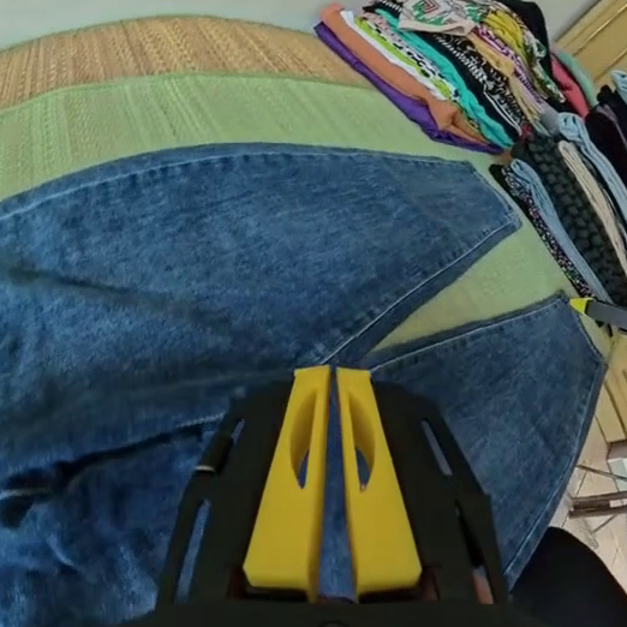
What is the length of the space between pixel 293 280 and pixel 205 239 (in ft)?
0.331

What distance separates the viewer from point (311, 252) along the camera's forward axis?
388 millimetres

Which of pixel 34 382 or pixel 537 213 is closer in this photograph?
pixel 34 382

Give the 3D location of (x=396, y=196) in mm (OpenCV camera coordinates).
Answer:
(128, -189, 519)

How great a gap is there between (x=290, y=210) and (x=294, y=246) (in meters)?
0.056

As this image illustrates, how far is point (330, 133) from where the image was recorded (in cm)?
55.8

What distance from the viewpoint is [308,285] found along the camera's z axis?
363 mm

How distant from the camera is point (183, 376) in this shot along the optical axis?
10.35 inches

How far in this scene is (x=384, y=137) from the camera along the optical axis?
2.070ft

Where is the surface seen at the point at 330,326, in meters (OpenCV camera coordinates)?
(0.018, 0.012, 0.348)

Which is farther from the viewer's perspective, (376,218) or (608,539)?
(608,539)

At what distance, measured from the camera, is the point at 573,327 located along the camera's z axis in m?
0.577

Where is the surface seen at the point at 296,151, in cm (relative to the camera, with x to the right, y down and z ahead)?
(-2.7, -23.7, 47.4)

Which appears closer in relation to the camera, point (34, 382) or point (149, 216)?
point (34, 382)

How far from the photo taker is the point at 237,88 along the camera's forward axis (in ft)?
1.723

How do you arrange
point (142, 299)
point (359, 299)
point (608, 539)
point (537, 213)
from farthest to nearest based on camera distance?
point (608, 539), point (537, 213), point (359, 299), point (142, 299)

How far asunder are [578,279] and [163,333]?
883mm

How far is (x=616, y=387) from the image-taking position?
1.558m

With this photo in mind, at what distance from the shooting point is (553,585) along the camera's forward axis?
268 millimetres

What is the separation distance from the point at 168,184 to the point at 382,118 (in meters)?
0.521

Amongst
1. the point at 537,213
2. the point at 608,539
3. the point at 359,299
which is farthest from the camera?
the point at 608,539

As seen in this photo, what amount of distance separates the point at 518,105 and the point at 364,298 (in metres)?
0.773

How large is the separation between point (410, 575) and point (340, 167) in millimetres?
520
